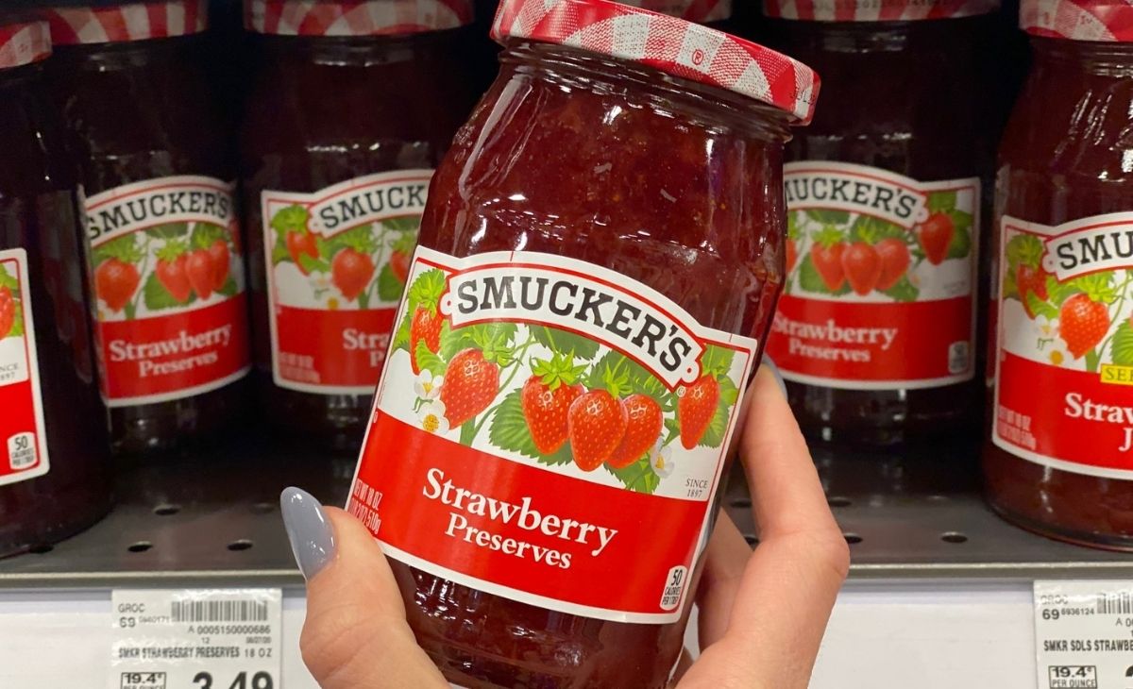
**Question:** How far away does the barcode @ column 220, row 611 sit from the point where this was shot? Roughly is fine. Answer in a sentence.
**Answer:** Along the camera's viewing axis, the barcode @ column 220, row 611 is 20 in out.

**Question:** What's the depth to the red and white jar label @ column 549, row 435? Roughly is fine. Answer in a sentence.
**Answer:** The distance from the camera to the red and white jar label @ column 549, row 435 is 17 in.

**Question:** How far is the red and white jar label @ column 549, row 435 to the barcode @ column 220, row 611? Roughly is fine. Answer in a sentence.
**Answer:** The Euclidean distance from the red and white jar label @ column 549, row 435 to the barcode @ column 220, row 611 measures 5 in.

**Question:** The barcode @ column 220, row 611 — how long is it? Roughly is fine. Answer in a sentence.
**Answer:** Along its longest axis, the barcode @ column 220, row 611 measures 1 in.

